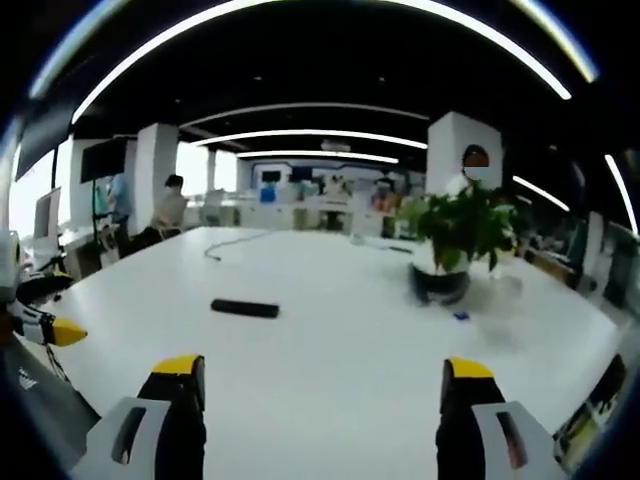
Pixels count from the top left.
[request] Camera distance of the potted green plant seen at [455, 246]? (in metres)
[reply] 0.47m
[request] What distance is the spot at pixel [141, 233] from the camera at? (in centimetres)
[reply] 158cm
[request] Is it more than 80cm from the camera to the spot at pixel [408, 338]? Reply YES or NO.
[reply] NO
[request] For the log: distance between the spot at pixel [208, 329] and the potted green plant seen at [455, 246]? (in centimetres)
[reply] 59cm
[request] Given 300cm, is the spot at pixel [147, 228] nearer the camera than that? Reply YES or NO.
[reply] YES
